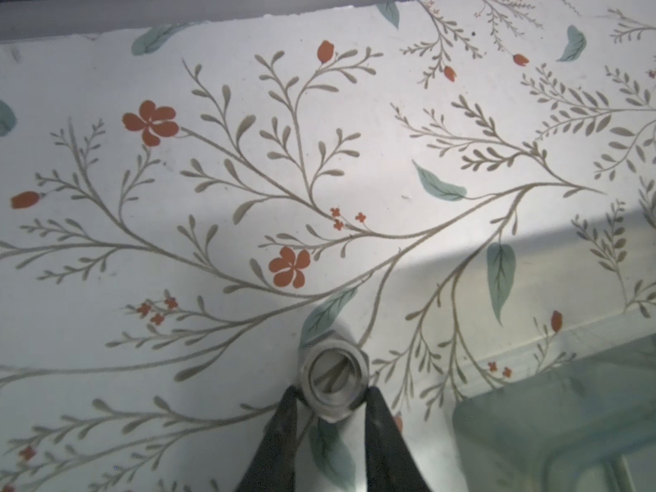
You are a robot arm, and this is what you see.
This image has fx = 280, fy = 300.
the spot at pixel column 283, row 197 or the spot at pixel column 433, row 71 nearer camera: the spot at pixel column 283, row 197
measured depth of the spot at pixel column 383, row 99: 0.127 m
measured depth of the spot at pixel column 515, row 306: 0.118 m
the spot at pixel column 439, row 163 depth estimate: 0.126 m
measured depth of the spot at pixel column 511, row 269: 0.121 m
